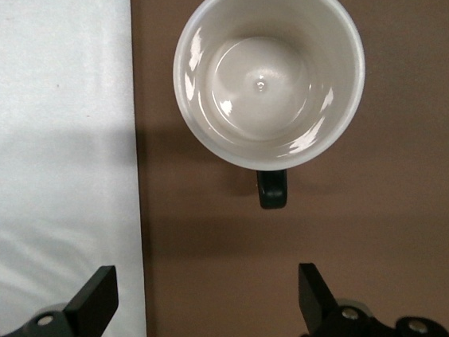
Teleop check — nudging the hand 4 centimetres forward, would it still be short of the mug at pixel (270, 59)? Answer in JSON. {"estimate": true}
Does the end effector need a leftward or rightward shift to align with the mug at pixel (270, 59)? Answer in JSON. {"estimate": "right"}
Next target the small black handle at pixel (271, 182): what gripper-frame move gets the fingertips there? Measure in cm. Answer in JSON. Positive means left and down and forward. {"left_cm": -3.8, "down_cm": -4.0, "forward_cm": 3.2}
